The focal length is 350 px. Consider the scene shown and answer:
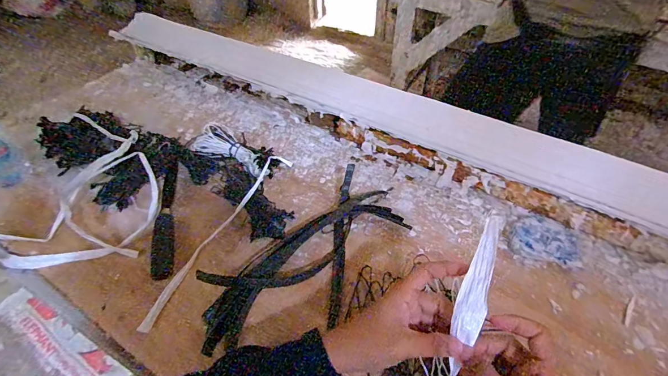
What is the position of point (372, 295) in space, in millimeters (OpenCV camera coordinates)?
(47, 132, 435)

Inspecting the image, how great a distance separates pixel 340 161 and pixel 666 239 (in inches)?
17.98

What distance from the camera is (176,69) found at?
0.795 metres

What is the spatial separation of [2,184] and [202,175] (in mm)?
274

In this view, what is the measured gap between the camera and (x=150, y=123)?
643 millimetres

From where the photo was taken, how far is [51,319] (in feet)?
3.672

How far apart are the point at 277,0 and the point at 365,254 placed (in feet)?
8.241

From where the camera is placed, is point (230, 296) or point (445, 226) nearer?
point (230, 296)

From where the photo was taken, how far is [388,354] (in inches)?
12.30

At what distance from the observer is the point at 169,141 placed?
0.587m

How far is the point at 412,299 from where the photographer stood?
326 millimetres

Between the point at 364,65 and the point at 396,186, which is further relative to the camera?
the point at 364,65

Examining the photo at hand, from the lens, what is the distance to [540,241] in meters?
0.480

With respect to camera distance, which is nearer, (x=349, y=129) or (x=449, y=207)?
(x=449, y=207)

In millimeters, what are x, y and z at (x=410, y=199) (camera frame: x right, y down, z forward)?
(120, 18, 551)

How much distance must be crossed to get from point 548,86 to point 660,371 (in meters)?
0.830

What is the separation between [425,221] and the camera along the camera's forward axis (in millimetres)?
524

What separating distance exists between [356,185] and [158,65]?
22.09 inches

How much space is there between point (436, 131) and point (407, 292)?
0.343 m

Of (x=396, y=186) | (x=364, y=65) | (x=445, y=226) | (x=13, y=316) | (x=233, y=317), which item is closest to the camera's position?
(x=233, y=317)

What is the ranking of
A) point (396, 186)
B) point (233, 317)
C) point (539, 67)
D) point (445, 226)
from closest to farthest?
point (233, 317) < point (445, 226) < point (396, 186) < point (539, 67)

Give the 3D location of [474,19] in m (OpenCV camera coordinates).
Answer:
(0.494, -0.591, 1.223)

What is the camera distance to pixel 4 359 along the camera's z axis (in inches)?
41.10
